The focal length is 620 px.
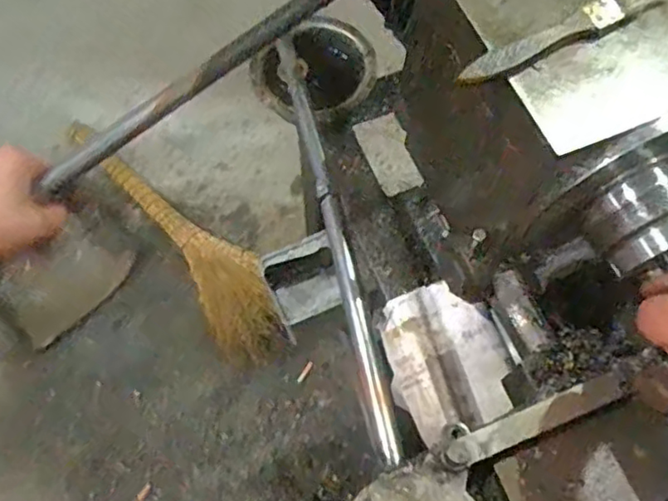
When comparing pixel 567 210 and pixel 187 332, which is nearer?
pixel 567 210

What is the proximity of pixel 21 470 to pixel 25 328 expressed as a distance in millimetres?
303

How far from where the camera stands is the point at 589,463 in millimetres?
410

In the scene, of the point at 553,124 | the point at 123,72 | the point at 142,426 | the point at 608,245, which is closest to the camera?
the point at 553,124

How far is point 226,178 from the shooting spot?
154.8cm

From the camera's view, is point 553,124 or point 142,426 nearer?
point 553,124

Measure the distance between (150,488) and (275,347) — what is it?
0.37m

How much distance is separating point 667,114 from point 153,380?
123.8 centimetres

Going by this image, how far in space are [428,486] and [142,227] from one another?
47.70 inches

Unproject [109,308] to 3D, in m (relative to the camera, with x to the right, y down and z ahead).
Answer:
(-0.520, 0.133, 1.428)

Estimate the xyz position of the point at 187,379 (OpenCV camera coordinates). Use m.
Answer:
(-0.324, 0.285, 1.362)

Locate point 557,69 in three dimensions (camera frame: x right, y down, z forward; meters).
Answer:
(0.133, -0.108, 0.368)

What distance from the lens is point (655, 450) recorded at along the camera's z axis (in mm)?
413

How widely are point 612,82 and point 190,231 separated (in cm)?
116.3

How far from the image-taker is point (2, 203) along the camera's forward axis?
1.367 feet

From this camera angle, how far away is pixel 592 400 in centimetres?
41.1

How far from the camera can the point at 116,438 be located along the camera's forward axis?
1.32 m

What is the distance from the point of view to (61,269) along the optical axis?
1.42 metres

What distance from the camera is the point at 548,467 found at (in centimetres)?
41.0

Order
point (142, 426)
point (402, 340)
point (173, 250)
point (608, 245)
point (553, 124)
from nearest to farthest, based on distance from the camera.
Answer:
point (553, 124)
point (608, 245)
point (402, 340)
point (142, 426)
point (173, 250)

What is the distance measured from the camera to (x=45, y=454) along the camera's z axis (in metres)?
1.31

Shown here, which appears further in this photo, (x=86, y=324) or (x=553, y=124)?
(x=86, y=324)

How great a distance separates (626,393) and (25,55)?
102.0 cm
